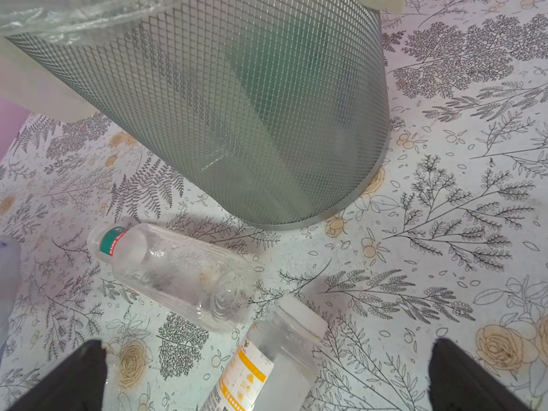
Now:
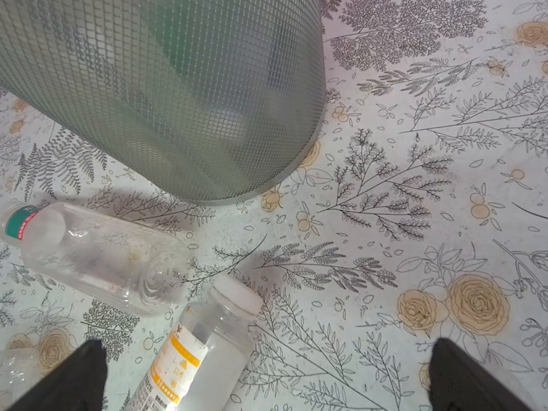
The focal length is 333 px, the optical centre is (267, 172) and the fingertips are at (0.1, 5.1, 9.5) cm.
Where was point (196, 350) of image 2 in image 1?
[263, 365]
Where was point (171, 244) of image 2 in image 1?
[239, 265]
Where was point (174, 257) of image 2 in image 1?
[242, 278]
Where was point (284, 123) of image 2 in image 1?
[347, 151]
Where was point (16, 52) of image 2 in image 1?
[129, 87]
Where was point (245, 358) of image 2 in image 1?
[310, 384]
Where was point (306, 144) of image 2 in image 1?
[369, 170]
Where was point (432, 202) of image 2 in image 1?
[513, 230]
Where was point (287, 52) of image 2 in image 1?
[350, 82]
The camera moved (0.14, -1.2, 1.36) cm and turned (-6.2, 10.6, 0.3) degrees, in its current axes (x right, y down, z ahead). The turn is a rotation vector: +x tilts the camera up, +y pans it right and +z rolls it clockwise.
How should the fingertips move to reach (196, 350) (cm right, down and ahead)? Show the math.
Match in image 1: (263, 365)
Lens distortion: small
Without the rotation = (263, 365) rotated by (6.2, -10.6, -0.3) degrees = (203, 323)
Shift in y = 323 - 350 = -27 px
Pixels from centre = 323 - 172 = 151 px
Depth = (focal length * move down - pixels from centre * move ahead) / shift = (333 * (-1.2) - 151 * 1.36) / (-27) = (-399.6 - 205.36) / (-27) = -604.96 / (-27) = 22.4 cm
Right of the camera ≈ -4.7 cm
Down from the camera ≈ 11.1 cm
From the fingertips = (right, down, depth) - fingertips = (-4.7, 11.1, 22.4) - (0.1, 5.1, 9.5) = (-4.8, 6.0, 12.9) cm
If I closed now, would that point be between the fingertips? no
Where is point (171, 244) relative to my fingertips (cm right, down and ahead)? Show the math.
Match in image 1: (239, 265)
Lens distortion: small, but non-square pixels can throw off triangulation
Depth ≈ 29.9 cm
Right of the camera ≈ -8.7 cm
Down from the camera ≈ 6.0 cm
From the fingertips = (right, down, depth) - fingertips = (-8.7, 6.0, 29.9) - (0.1, 5.1, 9.5) = (-8.8, 0.9, 20.4) cm
If I closed now, would that point be between the fingertips? no
